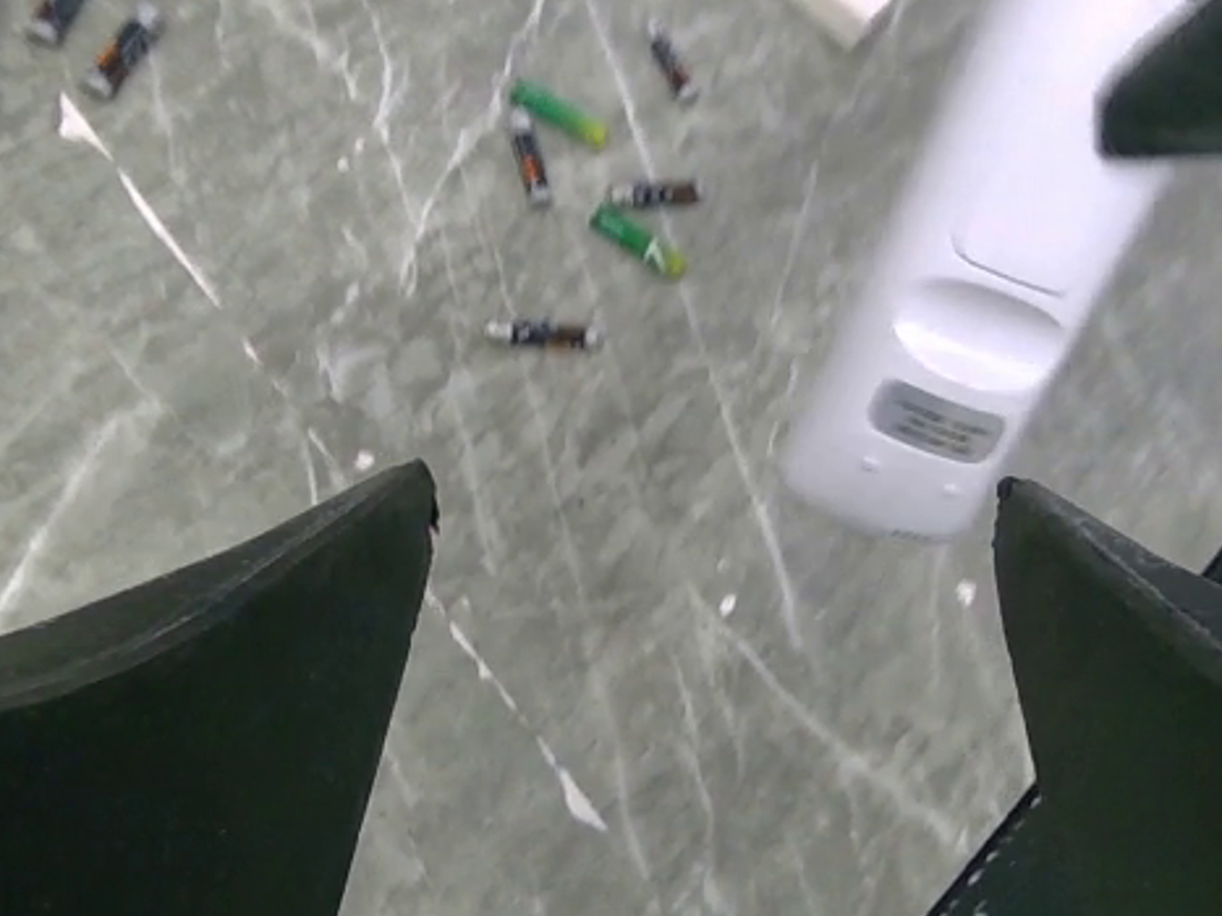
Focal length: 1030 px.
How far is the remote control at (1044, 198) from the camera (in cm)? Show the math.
Physical size ≈ 4.2 cm
Edges: (924, 144), (1131, 238)
Apparent size = √((1131 − 924)² + (238 − 144)²) = 227 px
Distance from the camera = focal length × physical size / apparent size = 1030 × 4.2 / 227 = 19.1 cm
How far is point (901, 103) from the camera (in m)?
0.522
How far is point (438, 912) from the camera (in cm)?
31.9
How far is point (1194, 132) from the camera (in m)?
0.174
